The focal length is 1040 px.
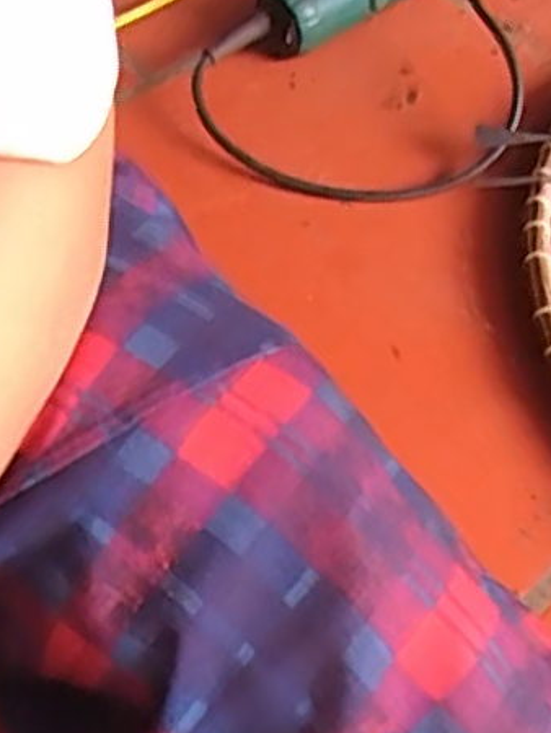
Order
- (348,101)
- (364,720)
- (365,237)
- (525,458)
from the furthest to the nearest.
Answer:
(348,101) → (365,237) → (525,458) → (364,720)

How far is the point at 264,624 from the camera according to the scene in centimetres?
30.4

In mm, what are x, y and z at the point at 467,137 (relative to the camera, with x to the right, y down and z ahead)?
(118, -141, 630)

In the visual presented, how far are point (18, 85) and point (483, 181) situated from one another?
1.271ft

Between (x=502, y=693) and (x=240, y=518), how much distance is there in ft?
0.32

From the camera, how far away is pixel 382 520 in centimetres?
31.0

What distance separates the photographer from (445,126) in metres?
0.65

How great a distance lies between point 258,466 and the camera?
1.017 ft

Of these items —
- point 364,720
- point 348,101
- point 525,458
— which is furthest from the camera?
point 348,101

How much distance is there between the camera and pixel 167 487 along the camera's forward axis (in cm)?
30.7

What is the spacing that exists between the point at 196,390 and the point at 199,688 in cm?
8.7

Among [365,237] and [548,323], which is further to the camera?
[365,237]

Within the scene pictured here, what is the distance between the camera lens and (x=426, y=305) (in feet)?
1.88

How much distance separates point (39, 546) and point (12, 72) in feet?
0.44

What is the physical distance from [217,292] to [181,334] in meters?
0.03

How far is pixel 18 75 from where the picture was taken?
0.902 ft

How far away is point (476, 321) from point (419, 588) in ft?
0.92

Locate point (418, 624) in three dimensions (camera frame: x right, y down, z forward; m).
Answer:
(0.042, 0.076, 0.303)

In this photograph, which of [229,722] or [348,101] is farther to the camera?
[348,101]

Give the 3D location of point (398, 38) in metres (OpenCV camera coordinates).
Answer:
(0.087, -0.231, 0.723)

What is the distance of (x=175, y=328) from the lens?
331mm

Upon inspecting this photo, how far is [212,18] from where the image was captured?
71.6 cm

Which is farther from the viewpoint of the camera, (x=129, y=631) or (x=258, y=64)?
(x=258, y=64)
